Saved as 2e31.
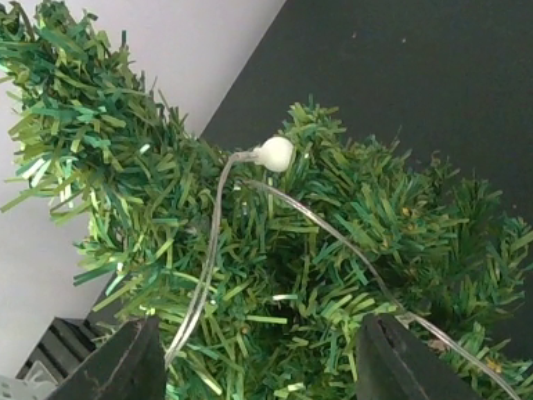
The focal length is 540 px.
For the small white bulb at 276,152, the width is 0.016 meters.
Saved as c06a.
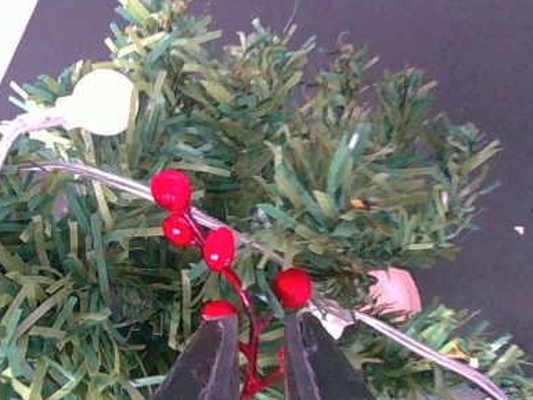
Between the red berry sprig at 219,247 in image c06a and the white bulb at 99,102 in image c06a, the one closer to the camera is the red berry sprig.
